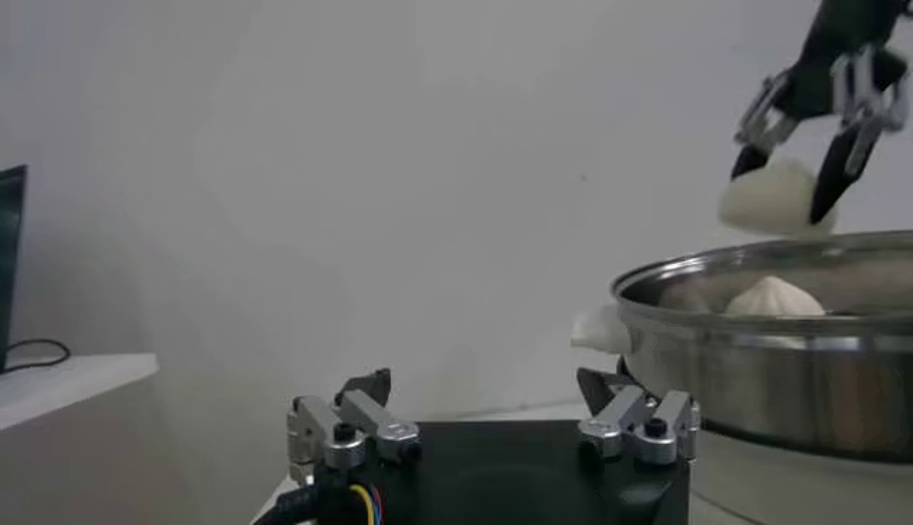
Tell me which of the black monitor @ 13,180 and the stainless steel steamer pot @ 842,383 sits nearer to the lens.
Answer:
the stainless steel steamer pot
